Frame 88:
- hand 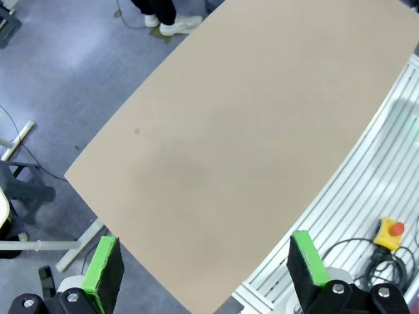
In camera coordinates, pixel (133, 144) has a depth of 851 millimeters.
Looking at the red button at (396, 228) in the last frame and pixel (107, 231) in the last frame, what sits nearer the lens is the red button at (396, 228) in the last frame.
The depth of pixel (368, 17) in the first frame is 826 millimeters.
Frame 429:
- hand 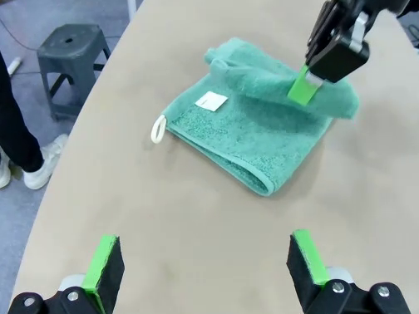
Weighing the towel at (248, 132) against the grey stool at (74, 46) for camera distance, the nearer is the towel.
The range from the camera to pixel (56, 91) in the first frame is 2081 millimeters.
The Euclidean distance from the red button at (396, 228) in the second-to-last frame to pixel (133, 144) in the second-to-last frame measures 783 millimeters.
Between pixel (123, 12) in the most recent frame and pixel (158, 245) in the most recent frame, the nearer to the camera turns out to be pixel (158, 245) in the most recent frame.
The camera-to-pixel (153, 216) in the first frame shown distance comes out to 789 millimeters.
